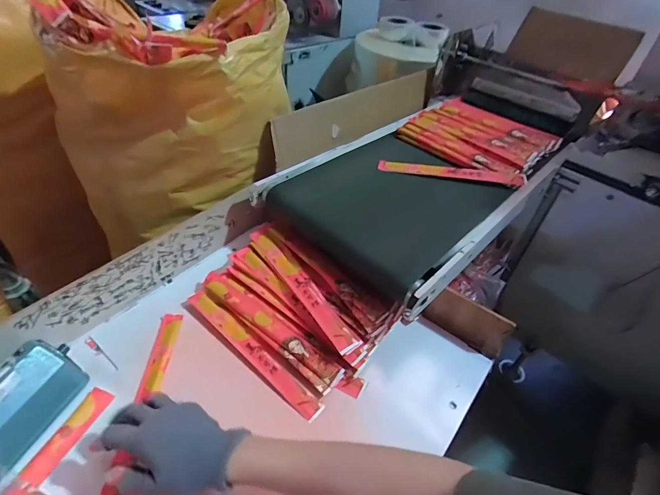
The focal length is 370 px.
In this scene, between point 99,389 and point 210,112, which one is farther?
point 210,112

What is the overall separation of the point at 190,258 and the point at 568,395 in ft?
3.415

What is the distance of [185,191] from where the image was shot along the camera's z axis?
0.653 metres

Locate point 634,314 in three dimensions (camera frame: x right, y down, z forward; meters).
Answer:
(0.650, 0.144, 0.787)

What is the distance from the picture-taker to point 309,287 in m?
0.577

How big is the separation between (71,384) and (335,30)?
141.6 cm

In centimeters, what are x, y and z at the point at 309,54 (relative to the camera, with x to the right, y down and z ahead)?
(-7.5, -71.2, 136.3)

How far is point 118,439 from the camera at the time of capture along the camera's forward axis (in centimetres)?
35.7

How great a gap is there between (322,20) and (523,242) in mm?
1027

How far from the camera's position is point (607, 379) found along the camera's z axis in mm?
917

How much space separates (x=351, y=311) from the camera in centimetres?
56.1

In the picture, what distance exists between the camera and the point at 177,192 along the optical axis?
25.44 inches

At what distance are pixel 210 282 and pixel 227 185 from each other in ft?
0.623

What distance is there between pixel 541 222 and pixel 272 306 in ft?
2.178

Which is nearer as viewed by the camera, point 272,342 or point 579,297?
point 272,342

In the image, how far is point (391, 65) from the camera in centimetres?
127.4

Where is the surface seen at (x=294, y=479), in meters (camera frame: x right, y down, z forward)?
(-0.032, 0.212, 0.337)

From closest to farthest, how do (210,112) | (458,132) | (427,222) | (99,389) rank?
(99,389) < (210,112) < (427,222) < (458,132)

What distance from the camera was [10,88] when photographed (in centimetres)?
68.0

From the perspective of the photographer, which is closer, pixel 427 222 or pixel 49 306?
pixel 49 306

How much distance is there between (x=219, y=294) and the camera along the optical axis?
0.598 meters

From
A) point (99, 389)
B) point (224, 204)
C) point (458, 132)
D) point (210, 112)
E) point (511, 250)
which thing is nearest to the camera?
point (99, 389)

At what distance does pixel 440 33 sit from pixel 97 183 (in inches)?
48.53
